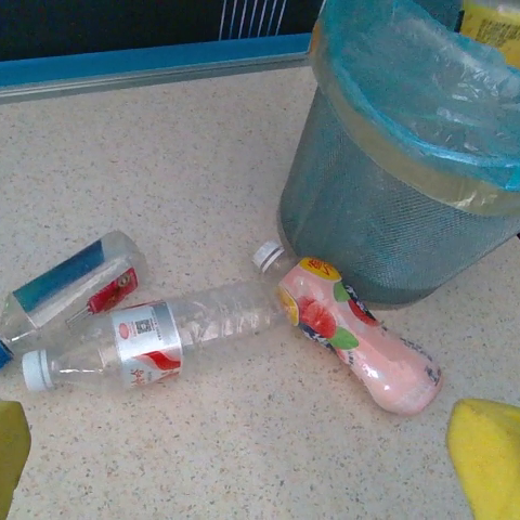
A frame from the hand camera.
Question: Tapping the blue-capped bottle at (x=85, y=286) on its left side as the camera sees it: will that move the blue-capped bottle at (x=85, y=286) away from the pink-labelled bottle at (x=403, y=379)?
Answer: No.

Question: In a left-right mirrored copy of the photo, which side of the blue-capped bottle at (x=85, y=286) is the pink-labelled bottle at (x=403, y=379) on, right or left?
Answer: Left.

Question: Reading the image from its top edge downward, does the blue-capped bottle at (x=85, y=286) come after the pink-labelled bottle at (x=403, y=379)?
Answer: No.

